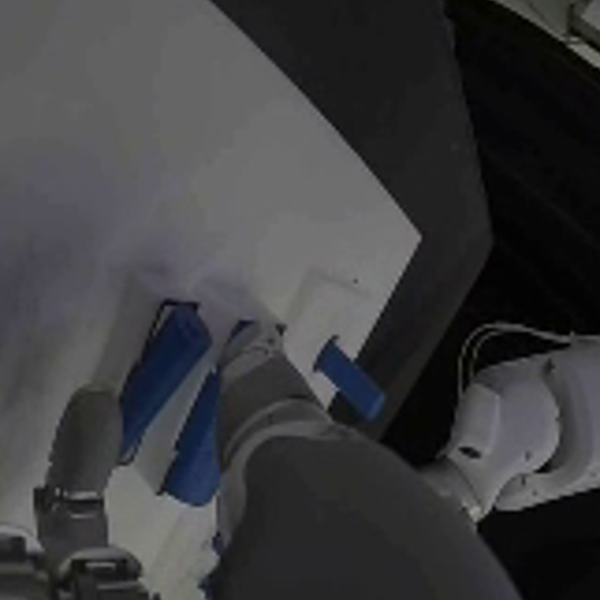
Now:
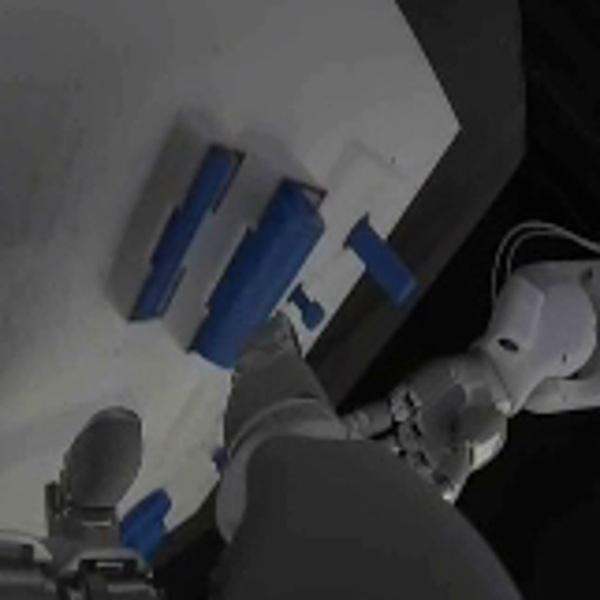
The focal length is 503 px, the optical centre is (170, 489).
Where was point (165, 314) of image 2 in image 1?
[135, 459]
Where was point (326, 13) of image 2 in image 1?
[268, 155]
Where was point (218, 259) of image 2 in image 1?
[181, 402]
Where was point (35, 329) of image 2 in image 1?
[9, 483]
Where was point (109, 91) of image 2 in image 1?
[62, 260]
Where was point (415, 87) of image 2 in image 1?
[368, 207]
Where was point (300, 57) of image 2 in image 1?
[246, 201]
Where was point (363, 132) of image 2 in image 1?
[320, 259]
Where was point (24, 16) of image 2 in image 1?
out of view
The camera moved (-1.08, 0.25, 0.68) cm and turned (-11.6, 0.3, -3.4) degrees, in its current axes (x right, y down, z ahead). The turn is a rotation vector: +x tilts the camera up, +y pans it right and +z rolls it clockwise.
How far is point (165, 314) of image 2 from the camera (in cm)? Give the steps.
In image 1: (135, 459)
Lens distortion: too large to triangulate
Estimated depth ≈ 17.6 cm
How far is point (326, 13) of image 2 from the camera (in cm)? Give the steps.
In image 1: (268, 155)
Lens distortion: too large to triangulate
Estimated depth ≈ 13.2 cm
